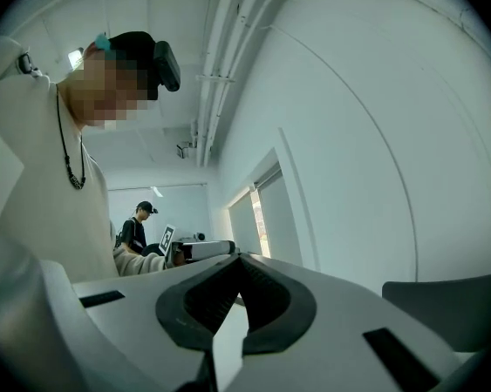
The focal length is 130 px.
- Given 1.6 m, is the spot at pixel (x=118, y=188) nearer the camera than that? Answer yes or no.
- No
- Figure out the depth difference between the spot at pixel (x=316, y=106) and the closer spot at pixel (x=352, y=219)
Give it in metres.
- 0.086 m
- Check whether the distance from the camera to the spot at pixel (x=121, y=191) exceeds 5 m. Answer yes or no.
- No
